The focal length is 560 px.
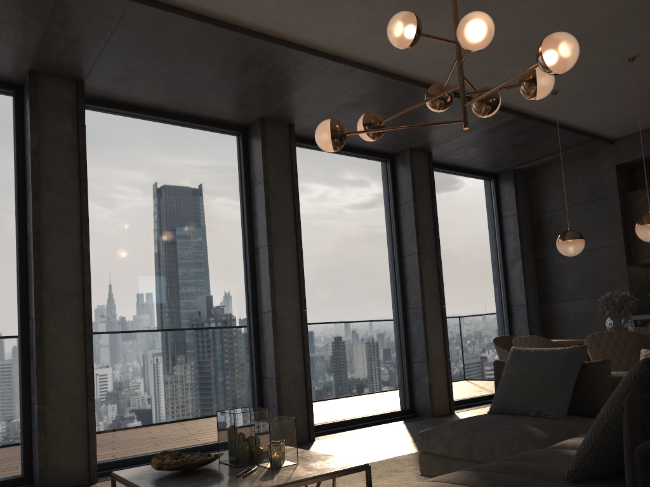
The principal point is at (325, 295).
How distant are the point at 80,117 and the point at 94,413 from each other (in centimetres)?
222

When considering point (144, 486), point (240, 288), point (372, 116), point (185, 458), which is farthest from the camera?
point (240, 288)

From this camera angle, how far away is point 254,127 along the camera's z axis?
526 centimetres

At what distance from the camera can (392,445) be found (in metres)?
4.67

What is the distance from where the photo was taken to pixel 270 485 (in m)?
2.33

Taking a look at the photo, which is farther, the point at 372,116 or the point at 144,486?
the point at 372,116

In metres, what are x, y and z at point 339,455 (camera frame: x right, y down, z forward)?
(0.12, 1.27, 4.41)

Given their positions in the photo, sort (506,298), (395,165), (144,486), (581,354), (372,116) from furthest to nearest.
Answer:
(506,298), (395,165), (372,116), (581,354), (144,486)

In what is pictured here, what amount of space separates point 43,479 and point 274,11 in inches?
138

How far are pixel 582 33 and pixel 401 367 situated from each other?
11.9 feet

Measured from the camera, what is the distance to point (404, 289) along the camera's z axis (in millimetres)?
6377

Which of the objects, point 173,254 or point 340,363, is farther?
point 340,363

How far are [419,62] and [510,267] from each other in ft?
12.4

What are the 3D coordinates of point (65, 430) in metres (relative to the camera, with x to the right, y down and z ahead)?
(-1.84, 0.96, 3.98)

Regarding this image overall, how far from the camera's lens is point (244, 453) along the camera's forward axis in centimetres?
275

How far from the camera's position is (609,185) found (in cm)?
672

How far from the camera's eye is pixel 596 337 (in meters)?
4.02

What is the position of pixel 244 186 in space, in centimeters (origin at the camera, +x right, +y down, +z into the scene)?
(-77, -103, 532)

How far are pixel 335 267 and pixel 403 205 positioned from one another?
3.86ft

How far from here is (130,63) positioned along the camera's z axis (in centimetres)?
407

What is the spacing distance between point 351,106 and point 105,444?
140 inches

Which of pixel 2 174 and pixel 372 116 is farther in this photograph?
pixel 2 174

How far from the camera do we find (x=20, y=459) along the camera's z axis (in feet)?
13.2
